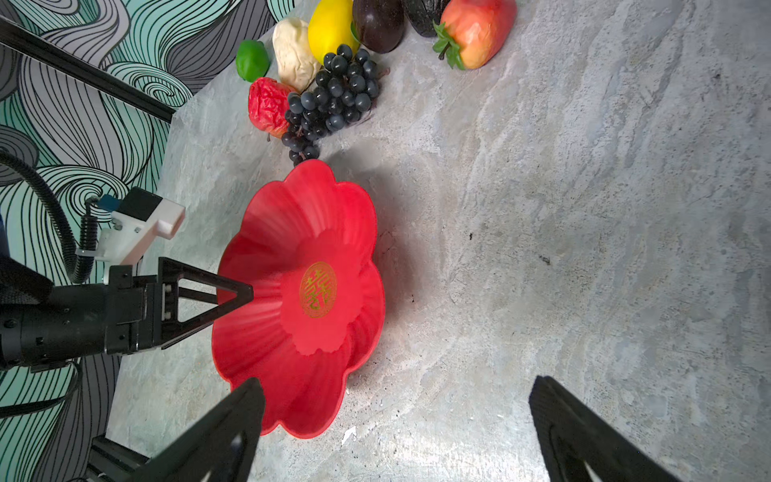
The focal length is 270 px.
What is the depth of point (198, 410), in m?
0.384
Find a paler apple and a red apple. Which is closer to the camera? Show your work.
Paler apple: pixel (474, 33), depth ~ 23.4 cm
Red apple: pixel (269, 104), depth ~ 36.8 cm
Depths: 23.4 < 36.8
Closer: paler apple
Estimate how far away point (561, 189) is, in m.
0.210
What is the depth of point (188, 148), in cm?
61.2
